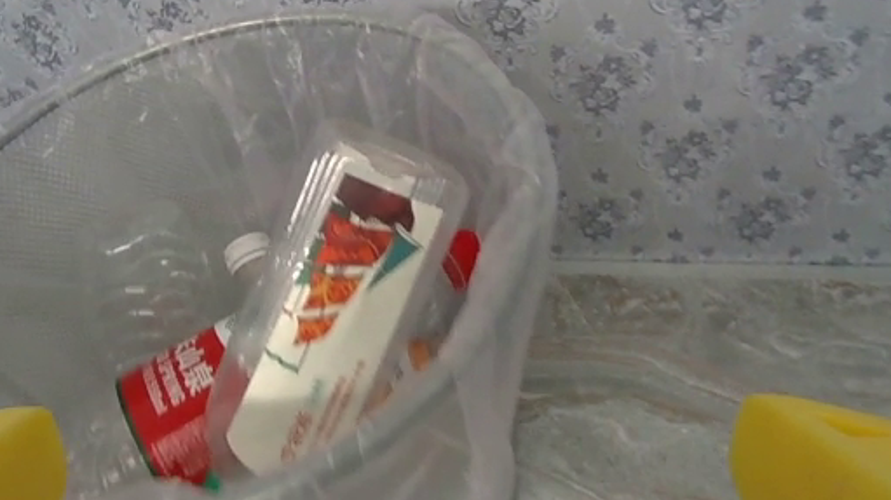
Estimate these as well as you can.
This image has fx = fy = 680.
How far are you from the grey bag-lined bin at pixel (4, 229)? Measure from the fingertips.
approximately 28.8cm

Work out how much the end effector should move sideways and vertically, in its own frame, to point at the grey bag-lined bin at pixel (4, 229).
18.0cm left and 8.5cm down

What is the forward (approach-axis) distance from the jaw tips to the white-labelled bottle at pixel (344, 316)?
approximately 12.8cm

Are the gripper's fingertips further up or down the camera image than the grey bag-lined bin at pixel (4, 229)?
down

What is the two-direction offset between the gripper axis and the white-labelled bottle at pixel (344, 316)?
1.7cm left and 7.6cm down

